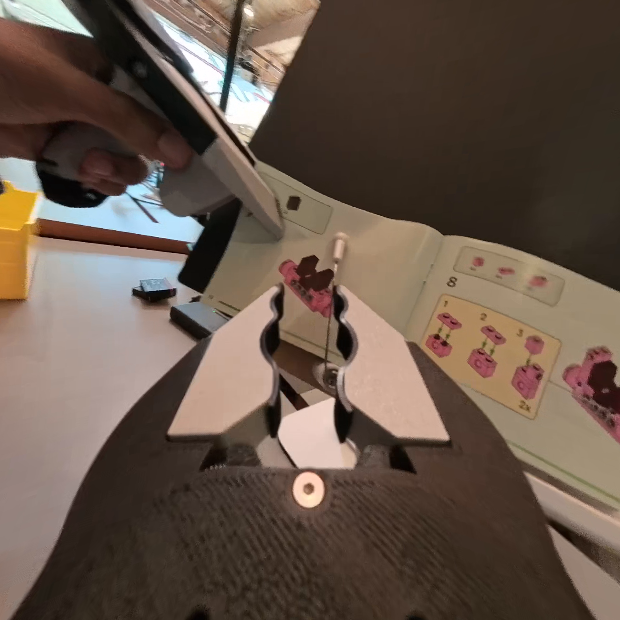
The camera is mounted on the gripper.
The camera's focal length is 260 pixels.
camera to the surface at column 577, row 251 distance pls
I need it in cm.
~14.6 centimetres
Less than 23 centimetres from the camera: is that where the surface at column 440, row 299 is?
yes
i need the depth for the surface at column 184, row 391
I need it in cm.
~7.4 centimetres
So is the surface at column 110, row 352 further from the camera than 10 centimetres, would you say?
yes
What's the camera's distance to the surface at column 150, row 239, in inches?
~25.0 inches
